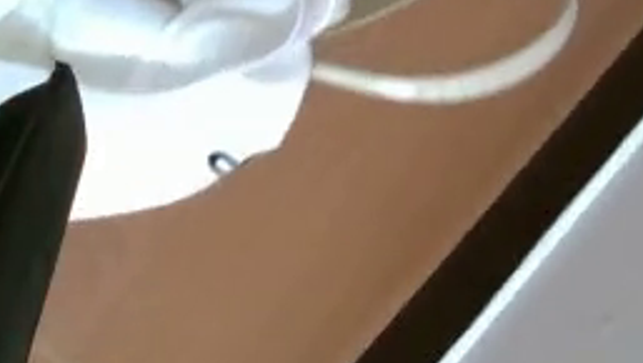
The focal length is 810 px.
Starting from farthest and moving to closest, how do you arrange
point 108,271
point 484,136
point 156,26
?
point 484,136 > point 108,271 > point 156,26

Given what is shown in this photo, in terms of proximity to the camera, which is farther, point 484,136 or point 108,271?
point 484,136

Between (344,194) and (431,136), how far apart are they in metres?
0.11

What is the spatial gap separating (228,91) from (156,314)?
0.46 metres

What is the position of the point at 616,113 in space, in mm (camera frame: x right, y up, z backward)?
(325, 74, -886)

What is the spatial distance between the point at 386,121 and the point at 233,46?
494mm

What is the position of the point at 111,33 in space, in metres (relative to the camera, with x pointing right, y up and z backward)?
(-0.089, 0.063, -0.342)

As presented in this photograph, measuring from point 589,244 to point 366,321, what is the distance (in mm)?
244

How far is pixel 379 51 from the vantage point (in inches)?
31.33

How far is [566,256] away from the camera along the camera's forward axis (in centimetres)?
80.8

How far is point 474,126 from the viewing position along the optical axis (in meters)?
0.87

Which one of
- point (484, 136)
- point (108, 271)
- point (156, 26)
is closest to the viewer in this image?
point (156, 26)

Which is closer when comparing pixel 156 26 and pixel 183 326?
pixel 156 26

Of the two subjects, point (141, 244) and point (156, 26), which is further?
point (141, 244)

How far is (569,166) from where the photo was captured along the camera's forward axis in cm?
87.9

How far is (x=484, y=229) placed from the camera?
893 mm

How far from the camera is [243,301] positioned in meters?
0.80

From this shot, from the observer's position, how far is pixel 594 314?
0.74 metres

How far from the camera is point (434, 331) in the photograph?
2.764 ft

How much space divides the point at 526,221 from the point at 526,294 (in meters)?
0.09

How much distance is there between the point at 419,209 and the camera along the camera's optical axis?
2.842ft

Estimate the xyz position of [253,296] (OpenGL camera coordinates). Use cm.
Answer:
(-6.6, -11.3, -80.4)

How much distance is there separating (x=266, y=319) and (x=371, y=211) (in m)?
0.15
